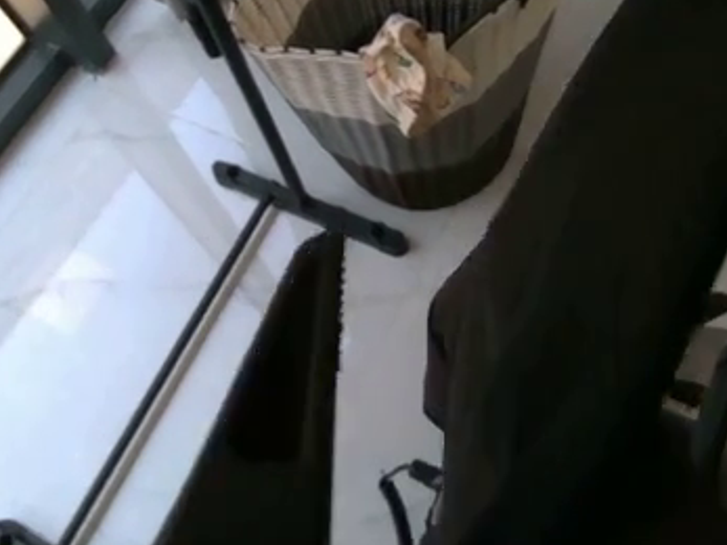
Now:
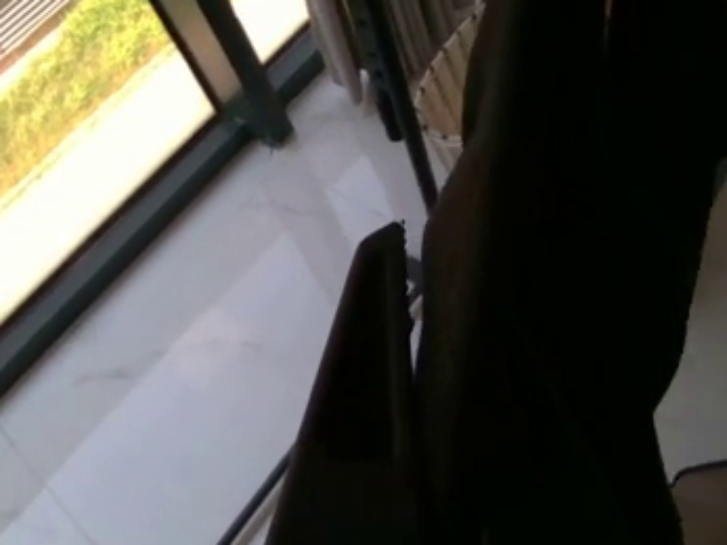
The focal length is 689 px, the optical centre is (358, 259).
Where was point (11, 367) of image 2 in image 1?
out of view
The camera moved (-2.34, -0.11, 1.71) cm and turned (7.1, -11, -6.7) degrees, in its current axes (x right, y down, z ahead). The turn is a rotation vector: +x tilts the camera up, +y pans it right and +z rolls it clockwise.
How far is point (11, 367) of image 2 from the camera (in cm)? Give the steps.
Match in image 1: out of view, so can't triangulate
Depth by eye ≈ 92.9 cm
